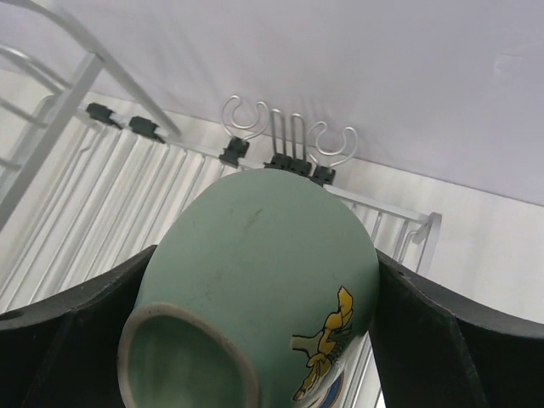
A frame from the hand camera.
### Tell me the distance from the viewpoint to the spot at pixel (347,296).
approx. 9.6 cm

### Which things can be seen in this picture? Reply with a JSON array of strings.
["green cup-like object", "dark gripper fingers", "white wire rack", "black clips with metal loops", "pale background surface"]

### Compute the depth of the mint-teal cup at pixel (263,246) in camera coordinates.
approx. 9.2 cm

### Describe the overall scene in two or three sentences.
A dark two-fingered gripper holds a green, rounded item with a yellow and black design on it. Behind it is a white wire rack with black clips and metal loops along its edge. The background is a plain, pale surface.

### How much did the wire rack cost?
The photo doesn't show the rack's price, so I can't tell.

